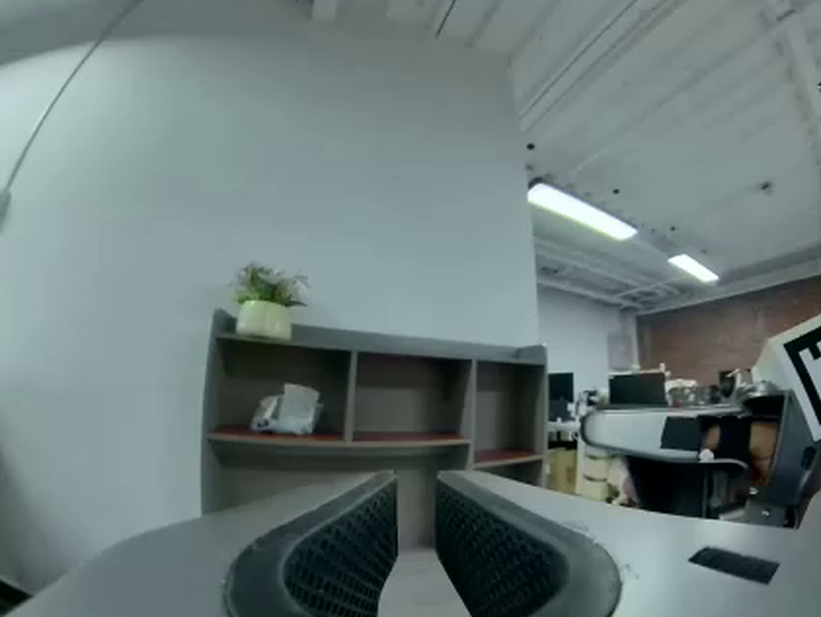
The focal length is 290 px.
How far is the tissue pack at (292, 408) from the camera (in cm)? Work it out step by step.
Physical span ≈ 14.0 cm
Edge pixels: (257, 406), (319, 411)
Span in the image = sqrt((319 - 257)^2 + (411 - 406)^2) = 62 px
Depth = focal length * physical span / span in the image = 290 * 14.0 / 62 = 65.5 cm
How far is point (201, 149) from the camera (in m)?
0.72
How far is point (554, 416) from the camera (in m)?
2.97
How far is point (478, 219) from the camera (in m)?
1.00
